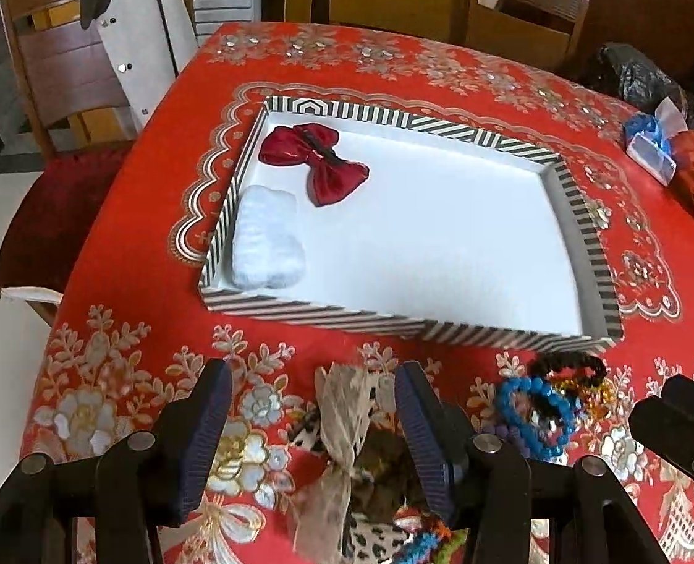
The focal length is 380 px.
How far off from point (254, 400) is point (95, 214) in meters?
0.671

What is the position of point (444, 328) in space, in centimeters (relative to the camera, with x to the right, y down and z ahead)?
(6.3, 3.0, 24.2)

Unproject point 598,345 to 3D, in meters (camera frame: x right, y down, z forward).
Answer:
(0.203, 0.050, 0.254)

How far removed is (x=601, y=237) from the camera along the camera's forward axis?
365mm

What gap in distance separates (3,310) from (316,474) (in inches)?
54.04

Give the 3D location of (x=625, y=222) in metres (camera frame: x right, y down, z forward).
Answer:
(0.363, -0.074, 0.392)

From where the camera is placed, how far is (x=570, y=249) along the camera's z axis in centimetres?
33.6

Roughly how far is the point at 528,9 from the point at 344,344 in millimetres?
1211

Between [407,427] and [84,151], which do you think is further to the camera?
[84,151]

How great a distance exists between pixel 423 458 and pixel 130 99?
93.8 cm

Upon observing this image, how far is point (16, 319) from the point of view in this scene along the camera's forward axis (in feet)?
3.024

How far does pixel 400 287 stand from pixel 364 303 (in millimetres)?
33

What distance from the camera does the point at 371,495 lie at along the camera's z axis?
7.30 inches

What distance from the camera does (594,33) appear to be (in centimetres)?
77.3

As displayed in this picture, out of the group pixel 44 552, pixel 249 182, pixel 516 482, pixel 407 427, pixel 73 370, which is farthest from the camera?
pixel 249 182

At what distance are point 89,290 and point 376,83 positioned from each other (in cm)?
41.2

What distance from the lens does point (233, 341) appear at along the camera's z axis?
0.812ft

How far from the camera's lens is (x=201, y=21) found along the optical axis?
889 millimetres

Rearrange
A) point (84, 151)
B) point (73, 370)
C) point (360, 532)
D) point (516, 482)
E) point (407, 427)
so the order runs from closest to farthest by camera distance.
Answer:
point (516, 482)
point (407, 427)
point (360, 532)
point (73, 370)
point (84, 151)

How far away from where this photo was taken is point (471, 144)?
1.225 feet

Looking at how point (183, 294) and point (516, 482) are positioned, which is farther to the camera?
point (183, 294)

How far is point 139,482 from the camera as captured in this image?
0.060 meters

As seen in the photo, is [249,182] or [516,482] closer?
[516,482]
